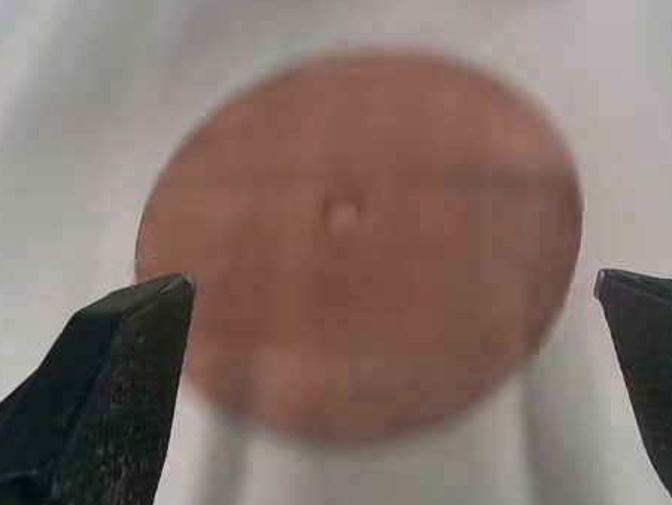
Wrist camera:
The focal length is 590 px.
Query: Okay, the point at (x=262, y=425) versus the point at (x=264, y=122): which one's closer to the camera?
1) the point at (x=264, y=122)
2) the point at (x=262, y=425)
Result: 2
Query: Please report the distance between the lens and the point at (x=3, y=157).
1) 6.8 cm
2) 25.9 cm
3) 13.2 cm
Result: 2
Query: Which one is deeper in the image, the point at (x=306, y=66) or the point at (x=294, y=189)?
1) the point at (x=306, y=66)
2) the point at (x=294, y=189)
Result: 1
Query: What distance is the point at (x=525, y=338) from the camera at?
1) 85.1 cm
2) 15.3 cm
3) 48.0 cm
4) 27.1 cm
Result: 2
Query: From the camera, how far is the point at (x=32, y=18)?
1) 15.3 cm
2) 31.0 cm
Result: 2
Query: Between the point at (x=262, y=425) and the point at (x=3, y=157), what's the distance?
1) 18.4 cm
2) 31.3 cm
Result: 1
